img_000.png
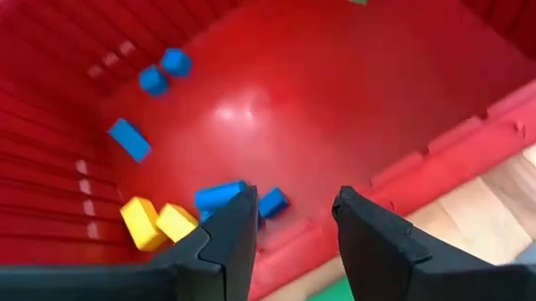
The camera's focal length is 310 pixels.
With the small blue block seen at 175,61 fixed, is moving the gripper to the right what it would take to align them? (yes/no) no
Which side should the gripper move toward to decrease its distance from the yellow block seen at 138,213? left
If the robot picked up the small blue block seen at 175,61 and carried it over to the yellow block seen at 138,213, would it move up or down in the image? down
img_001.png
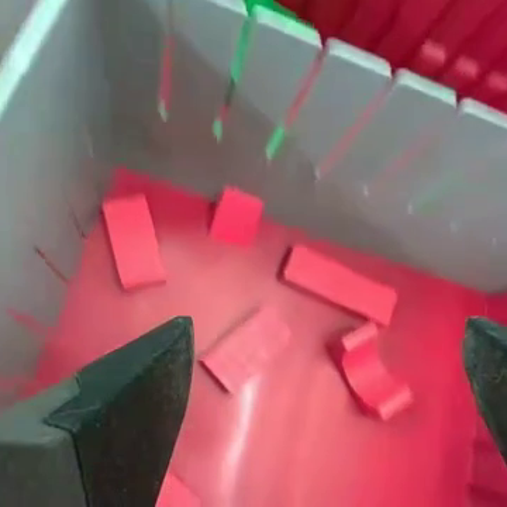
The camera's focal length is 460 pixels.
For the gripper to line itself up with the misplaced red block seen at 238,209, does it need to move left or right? left
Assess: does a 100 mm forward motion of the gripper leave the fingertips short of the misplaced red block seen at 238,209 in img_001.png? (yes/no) yes
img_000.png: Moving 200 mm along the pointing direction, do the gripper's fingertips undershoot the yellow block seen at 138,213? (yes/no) yes
